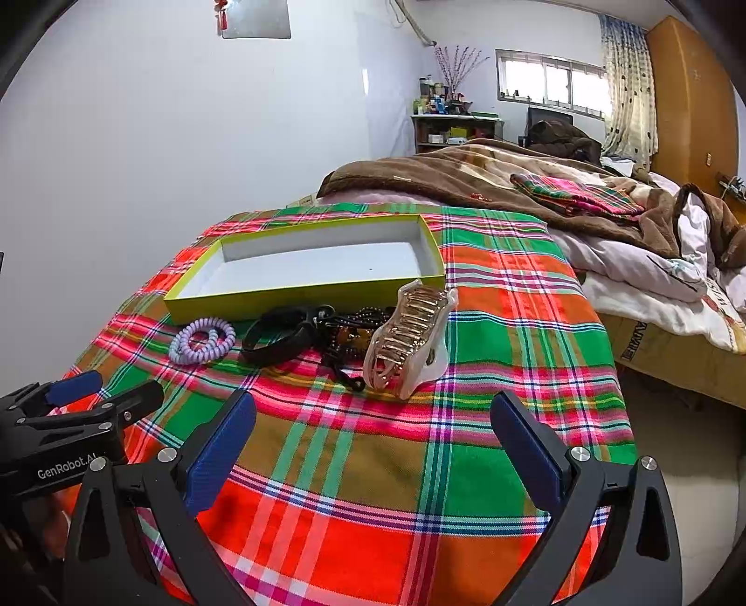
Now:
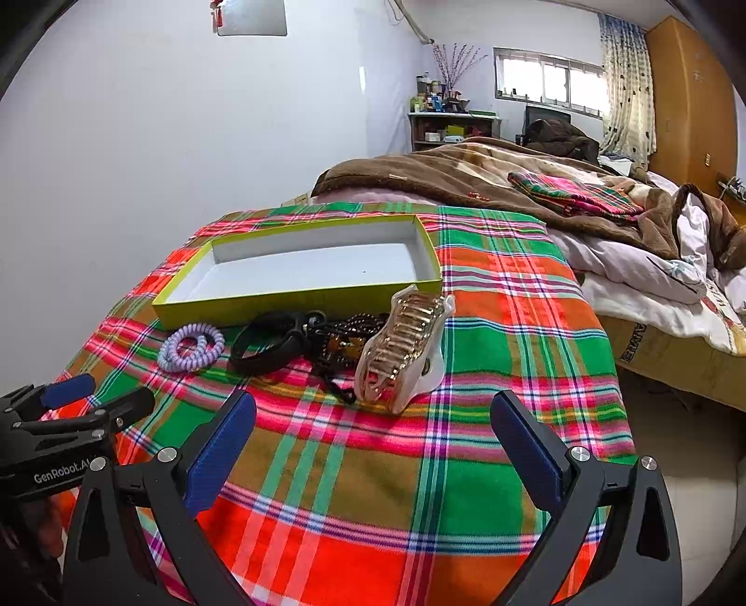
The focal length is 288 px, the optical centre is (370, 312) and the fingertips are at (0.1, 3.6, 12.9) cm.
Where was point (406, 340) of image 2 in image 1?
[412, 329]
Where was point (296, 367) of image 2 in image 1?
[306, 358]
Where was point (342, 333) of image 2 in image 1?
[351, 325]
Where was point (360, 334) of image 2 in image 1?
[368, 326]
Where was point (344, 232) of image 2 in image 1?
[350, 232]
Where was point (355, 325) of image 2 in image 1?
[362, 317]
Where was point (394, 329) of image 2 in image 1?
[400, 319]
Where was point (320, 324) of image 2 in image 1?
[329, 316]
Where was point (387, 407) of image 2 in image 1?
[394, 394]
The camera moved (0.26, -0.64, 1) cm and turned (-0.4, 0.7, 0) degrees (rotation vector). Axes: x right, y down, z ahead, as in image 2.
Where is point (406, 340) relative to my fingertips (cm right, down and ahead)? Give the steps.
Match in image 1: (412, 329)
Lens distortion: small
Corrected for the turn = (412, 329) rotated by (0.4, -0.7, 0) degrees = (408, 327)
Parallax in y = 327 − 340 = -13 px
Pixels from centre = 327 − 312 = 15 px
Depth = (focal length × move down − pixels from centre × move ahead) / parallax = (288 × (-0.64) − 15 × 1) / (-13) = (-184.32 − 15) / (-13) = -199.32 / (-13) = 15.3 cm
Right of the camera = (x − centre x) × depth / focal length = (406 − 370) × 15.3 / 288 = 1.9 cm
Down from the camera = (y − centre y) × depth / focal length = (340 − 312) × 15.3 / 288 = 1.5 cm
Offset = (right, down, depth) − fingertips = (1.9, 1.5, 15.3) − (0.1, 3.6, 12.9) = (1.8, -2.1, 2.4) cm
If I closed now, would that point be between the fingertips? no
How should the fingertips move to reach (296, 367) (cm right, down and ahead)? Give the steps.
Match in image 1: (306, 358)
Lens distortion: small
Corrected for the turn = (306, 358) rotated by (0.4, -0.7, 0) degrees = (302, 356)
Parallax in y = 356 − 367 = -11 px
Pixels from centre = 356 − 312 = 44 px
Depth = (focal length × move down − pixels from centre × move ahead) / parallax = (288 × (-0.64) − 44 × 1) / (-11) = (-184.32 − 44) / (-11) = -228.32 / (-11) = 20.8 cm
Right of the camera ≈ -5.5 cm
Down from the camera ≈ 4.1 cm
Offset = (right, down, depth) − fingertips = (-5.5, 4.1, 20.8) − (0.1, 3.6, 12.9) = (-5.6, 0.5, 7.9) cm
If I closed now, would that point be between the fingertips? no
